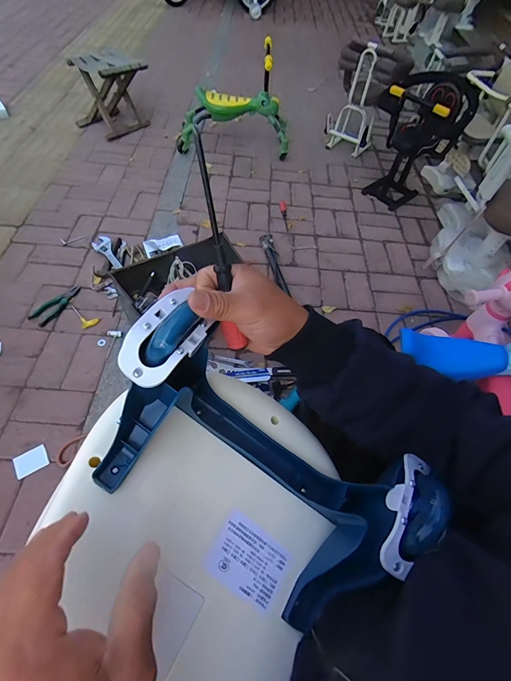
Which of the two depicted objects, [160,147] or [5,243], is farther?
[160,147]

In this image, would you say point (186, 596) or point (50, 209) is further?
point (50, 209)

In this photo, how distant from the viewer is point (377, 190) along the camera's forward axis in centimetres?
160.4

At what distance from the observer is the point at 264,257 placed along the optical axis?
130.6 cm

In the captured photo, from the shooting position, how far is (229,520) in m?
0.347

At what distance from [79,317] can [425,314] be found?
1.191 m

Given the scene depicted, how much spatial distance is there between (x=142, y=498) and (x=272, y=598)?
0.529 feet

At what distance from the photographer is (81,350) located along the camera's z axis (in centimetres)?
103.6

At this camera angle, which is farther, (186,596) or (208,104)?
(208,104)

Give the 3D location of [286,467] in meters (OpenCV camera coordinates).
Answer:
(0.037, 0.153, 0.403)

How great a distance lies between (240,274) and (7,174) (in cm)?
167.7

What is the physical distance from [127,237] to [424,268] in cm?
119.1

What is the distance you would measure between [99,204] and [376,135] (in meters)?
1.504

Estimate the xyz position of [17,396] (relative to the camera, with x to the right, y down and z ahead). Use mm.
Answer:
(-662, 156, 930)

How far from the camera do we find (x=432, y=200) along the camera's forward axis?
1605 mm

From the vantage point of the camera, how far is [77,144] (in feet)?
5.369

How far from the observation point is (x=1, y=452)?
847mm

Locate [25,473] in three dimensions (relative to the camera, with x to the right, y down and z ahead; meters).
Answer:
(-0.570, 0.329, 0.828)

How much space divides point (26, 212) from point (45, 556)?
5.075 feet

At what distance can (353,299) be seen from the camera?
1242mm

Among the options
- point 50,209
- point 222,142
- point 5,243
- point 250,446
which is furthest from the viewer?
point 222,142

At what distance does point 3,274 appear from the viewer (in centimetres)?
116.9

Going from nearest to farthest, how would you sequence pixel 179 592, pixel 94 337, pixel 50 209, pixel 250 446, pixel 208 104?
pixel 179 592 < pixel 250 446 < pixel 94 337 < pixel 50 209 < pixel 208 104
